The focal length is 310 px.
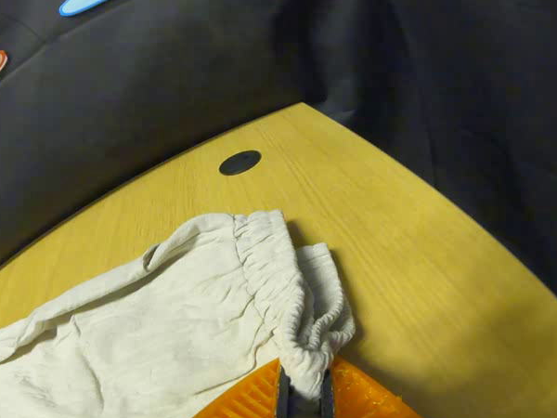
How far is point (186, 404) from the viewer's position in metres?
0.13

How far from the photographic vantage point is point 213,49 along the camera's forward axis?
16.29 inches

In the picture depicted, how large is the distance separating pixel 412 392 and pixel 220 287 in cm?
13.9

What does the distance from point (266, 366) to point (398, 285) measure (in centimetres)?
9.8

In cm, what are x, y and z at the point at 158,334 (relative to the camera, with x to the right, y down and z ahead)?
(-8.4, 9.5, 17.6)

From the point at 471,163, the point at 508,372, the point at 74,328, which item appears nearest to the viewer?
the point at 508,372

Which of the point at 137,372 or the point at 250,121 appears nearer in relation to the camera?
the point at 137,372

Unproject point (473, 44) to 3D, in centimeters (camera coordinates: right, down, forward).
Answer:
(32.9, -34.2, 36.4)

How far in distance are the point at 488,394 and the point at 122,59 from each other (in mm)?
592

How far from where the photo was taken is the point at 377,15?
43.1 centimetres

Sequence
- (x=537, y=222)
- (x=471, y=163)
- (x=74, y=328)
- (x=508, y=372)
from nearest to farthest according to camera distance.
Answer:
(x=508, y=372) < (x=74, y=328) < (x=537, y=222) < (x=471, y=163)

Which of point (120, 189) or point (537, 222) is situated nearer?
point (537, 222)

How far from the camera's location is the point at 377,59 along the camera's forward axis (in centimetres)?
49.4

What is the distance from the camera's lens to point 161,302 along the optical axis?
0.20 m

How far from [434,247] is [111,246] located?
0.36 meters

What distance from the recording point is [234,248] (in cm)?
21.2

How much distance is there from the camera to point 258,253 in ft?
0.64

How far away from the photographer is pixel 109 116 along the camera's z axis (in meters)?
0.43

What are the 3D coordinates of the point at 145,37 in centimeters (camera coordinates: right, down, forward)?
(-21.4, -31.2, 36.6)

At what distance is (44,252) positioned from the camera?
1.417ft

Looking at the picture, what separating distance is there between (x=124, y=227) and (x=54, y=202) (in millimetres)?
275

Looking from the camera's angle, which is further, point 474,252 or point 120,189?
point 120,189

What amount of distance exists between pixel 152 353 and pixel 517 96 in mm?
588
